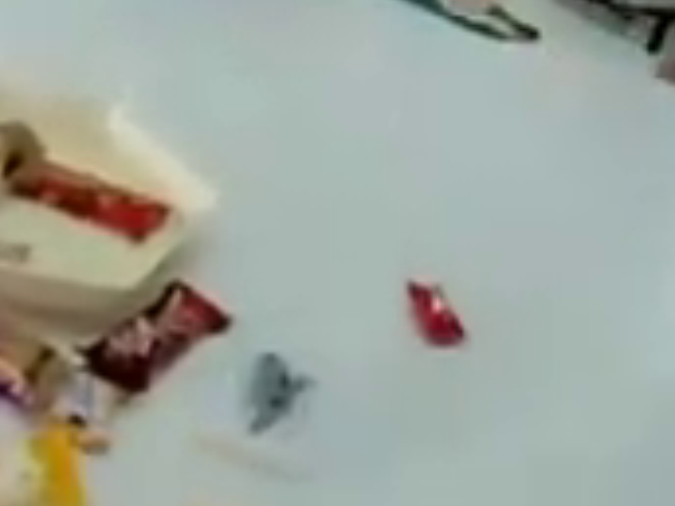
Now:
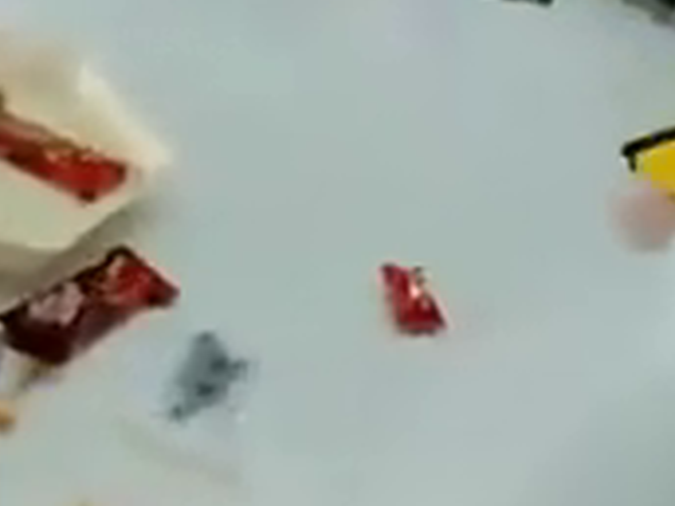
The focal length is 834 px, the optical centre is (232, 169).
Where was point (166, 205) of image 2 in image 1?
[212, 241]
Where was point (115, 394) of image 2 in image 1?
[196, 414]
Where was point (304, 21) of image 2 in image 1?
[297, 60]
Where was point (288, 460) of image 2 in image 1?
[354, 462]
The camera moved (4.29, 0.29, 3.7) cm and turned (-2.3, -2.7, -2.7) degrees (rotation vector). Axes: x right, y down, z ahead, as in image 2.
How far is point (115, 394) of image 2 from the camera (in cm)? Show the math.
Same point in image 1: (196, 414)
Lens distortion: too large to triangulate
Depth by eye ~ 32.1 cm
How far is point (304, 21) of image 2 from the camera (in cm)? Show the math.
Same point in image 1: (297, 60)
Lens distortion: small
With the camera's turn undone = (297, 60) rotated by (2.3, 2.7, 2.7) degrees = (343, 29)
Shift in x = 343 - 304 = 39 px
Pixels from centre = 343 - 232 = 111 px
Depth = (focal length * move right - pixels from centre * move ahead) / shift = (834 * 4.29 - 111 * 3.7) / 39 = (3577.86 - 410.7) / 39 = 3167.16 / 39 = 81.2 cm
